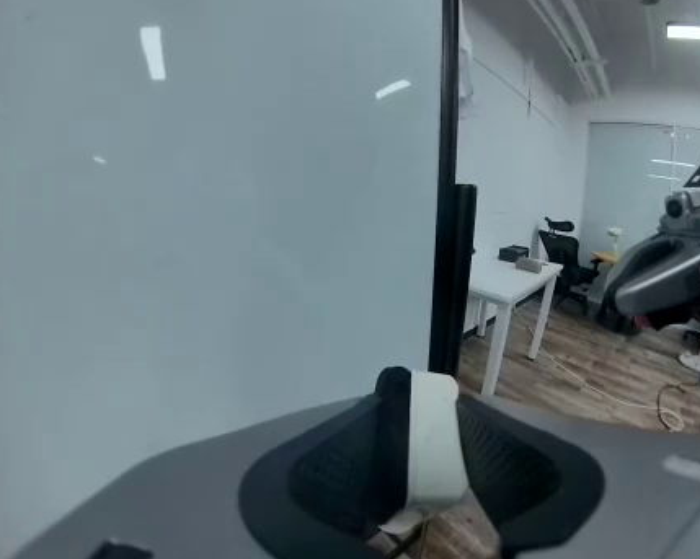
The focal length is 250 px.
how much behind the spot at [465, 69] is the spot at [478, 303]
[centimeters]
170

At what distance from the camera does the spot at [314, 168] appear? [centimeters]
13

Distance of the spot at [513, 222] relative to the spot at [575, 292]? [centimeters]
157

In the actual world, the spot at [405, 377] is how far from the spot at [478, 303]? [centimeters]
208

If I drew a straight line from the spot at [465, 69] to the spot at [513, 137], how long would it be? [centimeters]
207

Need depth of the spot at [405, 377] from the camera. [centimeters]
10

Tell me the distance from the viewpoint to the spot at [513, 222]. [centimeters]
184

